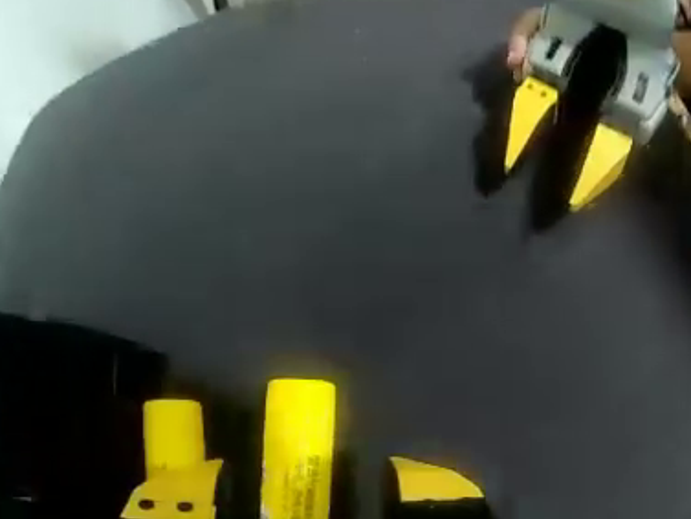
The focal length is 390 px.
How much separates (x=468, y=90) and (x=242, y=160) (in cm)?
16.4

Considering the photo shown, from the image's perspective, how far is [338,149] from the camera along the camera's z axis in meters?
0.237

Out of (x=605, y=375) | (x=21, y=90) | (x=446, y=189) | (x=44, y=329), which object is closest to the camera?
(x=44, y=329)

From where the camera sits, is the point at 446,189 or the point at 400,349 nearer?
the point at 400,349

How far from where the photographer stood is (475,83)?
24.9 cm

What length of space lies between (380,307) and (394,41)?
0.229 metres

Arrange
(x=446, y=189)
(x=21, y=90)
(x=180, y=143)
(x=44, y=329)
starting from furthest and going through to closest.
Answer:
1. (x=21, y=90)
2. (x=180, y=143)
3. (x=446, y=189)
4. (x=44, y=329)

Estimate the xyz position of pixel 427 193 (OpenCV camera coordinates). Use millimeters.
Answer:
(47, -37, 213)

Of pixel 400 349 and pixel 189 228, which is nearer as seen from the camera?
pixel 400 349

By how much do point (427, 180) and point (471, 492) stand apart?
0.558 ft

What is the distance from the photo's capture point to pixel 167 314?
0.205 metres

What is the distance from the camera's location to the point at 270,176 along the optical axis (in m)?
0.237

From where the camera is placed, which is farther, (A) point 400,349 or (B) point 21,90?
(B) point 21,90

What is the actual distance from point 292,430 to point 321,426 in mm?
12

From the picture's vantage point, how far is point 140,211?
24.5 cm

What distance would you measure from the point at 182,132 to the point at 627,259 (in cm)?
31.8

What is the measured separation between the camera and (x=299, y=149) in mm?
243

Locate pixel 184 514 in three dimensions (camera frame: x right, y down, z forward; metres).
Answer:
(-0.036, 0.059, 0.069)

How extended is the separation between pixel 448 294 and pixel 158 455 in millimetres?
156

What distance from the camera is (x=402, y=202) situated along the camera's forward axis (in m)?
0.212

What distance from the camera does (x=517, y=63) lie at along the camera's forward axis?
196mm

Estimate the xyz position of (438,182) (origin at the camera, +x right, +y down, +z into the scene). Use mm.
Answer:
(54, -44, 215)

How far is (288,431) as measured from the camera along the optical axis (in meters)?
0.142
